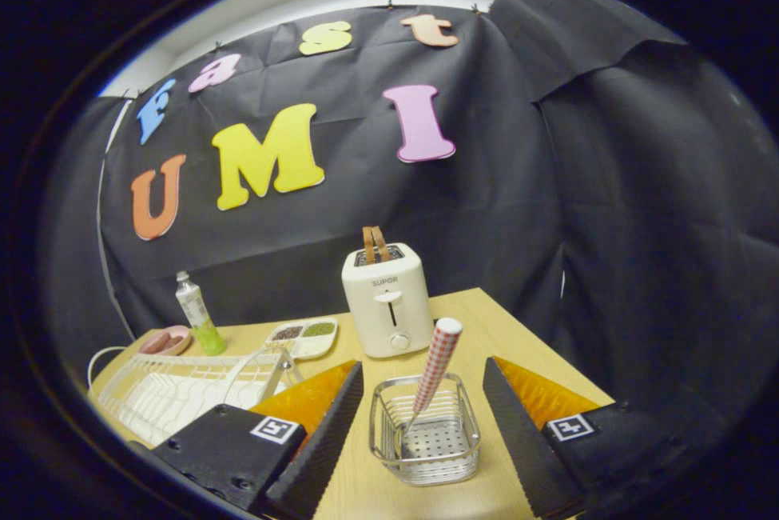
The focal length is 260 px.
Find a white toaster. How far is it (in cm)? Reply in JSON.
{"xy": [383, 284], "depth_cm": 34.4}
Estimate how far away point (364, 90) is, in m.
0.582
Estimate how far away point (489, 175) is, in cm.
68.9
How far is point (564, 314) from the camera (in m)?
0.786
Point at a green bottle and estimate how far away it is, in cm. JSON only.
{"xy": [216, 342], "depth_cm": 39.3}
